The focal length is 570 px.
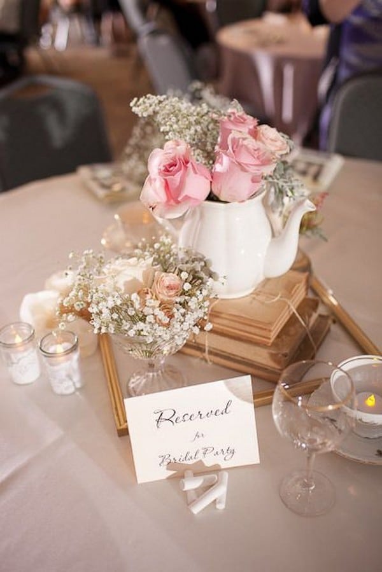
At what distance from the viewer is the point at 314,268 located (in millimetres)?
1349

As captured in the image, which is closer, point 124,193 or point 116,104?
point 124,193

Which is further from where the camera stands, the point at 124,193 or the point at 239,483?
the point at 124,193

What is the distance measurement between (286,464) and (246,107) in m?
2.61

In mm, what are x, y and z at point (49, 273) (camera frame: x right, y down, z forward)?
(-334, -29, 1357)

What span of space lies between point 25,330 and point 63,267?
1.13 ft

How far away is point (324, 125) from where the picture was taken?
2744 millimetres

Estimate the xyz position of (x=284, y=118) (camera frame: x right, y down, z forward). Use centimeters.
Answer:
(56, -99, 340)

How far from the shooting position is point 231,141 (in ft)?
2.78

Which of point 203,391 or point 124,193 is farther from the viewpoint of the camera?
point 124,193

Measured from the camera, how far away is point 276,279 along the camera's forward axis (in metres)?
1.07

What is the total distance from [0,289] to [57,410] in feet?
1.46

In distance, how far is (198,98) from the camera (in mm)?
2510

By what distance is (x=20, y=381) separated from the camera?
3.37 ft

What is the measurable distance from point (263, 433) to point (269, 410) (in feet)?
0.17

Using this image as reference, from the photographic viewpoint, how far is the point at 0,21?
17.8ft

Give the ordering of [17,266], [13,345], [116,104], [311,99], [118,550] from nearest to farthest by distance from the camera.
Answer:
[118,550] → [13,345] → [17,266] → [311,99] → [116,104]

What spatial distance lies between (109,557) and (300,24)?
3.94m

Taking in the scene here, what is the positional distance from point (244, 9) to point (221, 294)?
443 cm

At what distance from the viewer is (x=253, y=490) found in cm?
83

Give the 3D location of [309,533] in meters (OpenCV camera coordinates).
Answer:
(0.16, 0.33, 0.78)

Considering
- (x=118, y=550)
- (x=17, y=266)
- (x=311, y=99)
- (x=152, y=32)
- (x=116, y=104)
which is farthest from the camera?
(x=116, y=104)

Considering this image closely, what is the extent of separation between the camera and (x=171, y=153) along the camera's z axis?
2.76ft
